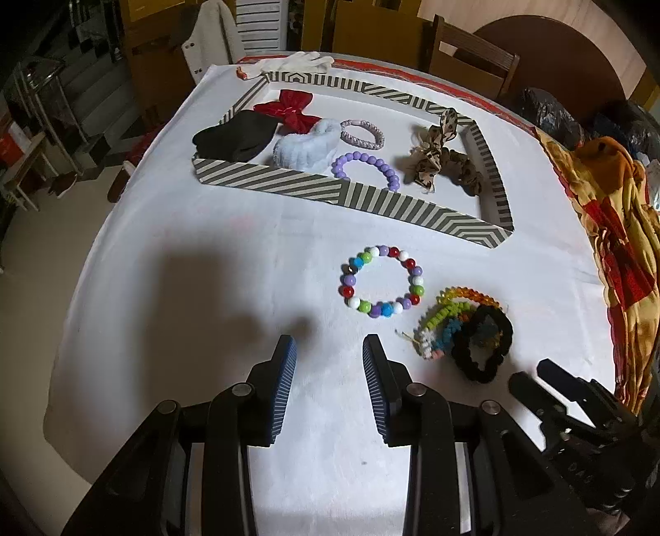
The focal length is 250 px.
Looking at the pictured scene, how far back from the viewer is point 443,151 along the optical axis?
26.8 centimetres

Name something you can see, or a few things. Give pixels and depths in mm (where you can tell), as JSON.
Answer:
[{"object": "white glove", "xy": [295, 64], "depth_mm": 357}, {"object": "multicoloured bead bracelet", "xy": [382, 283]}, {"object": "black scrunchie", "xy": [483, 349], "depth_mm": 193}, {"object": "striped tray", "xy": [347, 194], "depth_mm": 215}, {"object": "purple bead bracelet", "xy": [367, 167]}]

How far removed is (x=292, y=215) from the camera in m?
0.225

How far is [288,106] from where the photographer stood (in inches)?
10.49

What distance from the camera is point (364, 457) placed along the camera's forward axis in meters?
0.153

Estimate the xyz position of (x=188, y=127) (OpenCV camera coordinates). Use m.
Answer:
(-0.201, -0.212, 0.270)

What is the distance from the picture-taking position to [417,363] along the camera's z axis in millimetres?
186

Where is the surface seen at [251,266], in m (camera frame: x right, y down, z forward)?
(-0.065, -0.009, 0.202)

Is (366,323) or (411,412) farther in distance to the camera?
(366,323)

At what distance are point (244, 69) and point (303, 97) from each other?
0.680 ft

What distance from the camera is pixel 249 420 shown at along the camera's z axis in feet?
0.224

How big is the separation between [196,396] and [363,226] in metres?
0.202

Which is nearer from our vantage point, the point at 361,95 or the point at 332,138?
the point at 332,138

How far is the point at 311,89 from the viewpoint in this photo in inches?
12.20

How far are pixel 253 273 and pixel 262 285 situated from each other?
13mm

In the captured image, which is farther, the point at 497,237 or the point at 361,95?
the point at 361,95

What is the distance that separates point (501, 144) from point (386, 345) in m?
0.447

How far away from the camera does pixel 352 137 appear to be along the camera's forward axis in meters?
0.265
